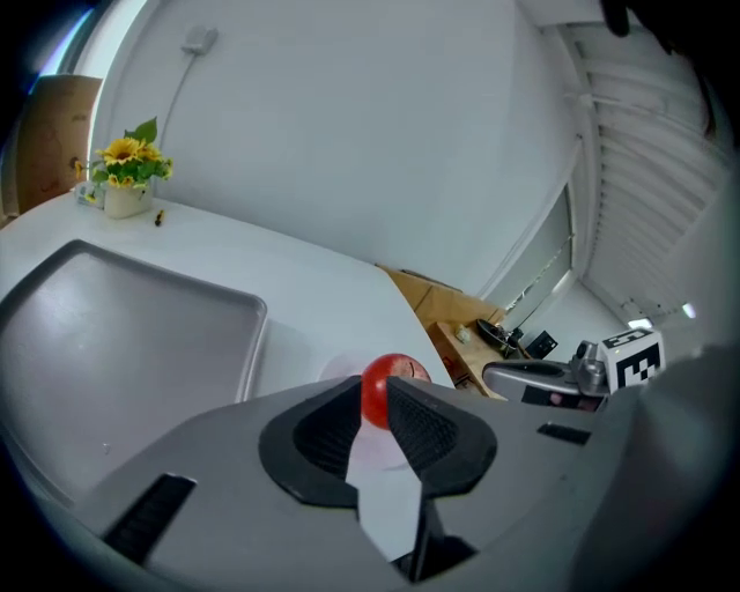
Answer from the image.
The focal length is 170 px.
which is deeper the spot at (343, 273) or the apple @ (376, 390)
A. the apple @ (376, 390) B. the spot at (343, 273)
B
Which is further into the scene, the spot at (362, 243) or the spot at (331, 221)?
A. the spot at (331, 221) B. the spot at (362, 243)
B
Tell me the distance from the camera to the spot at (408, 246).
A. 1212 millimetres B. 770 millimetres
B
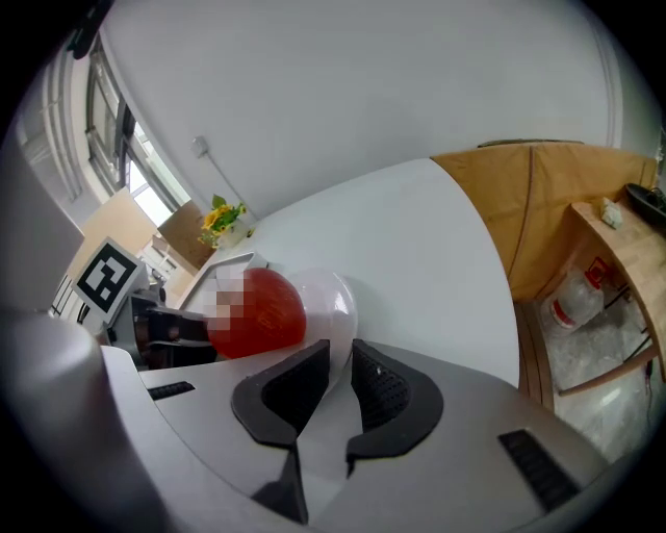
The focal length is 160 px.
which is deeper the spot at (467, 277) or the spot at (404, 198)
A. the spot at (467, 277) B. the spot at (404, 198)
B
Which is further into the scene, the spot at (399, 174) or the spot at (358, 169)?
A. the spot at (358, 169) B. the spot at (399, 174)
A
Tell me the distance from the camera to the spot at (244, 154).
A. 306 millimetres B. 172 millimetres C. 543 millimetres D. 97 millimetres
C
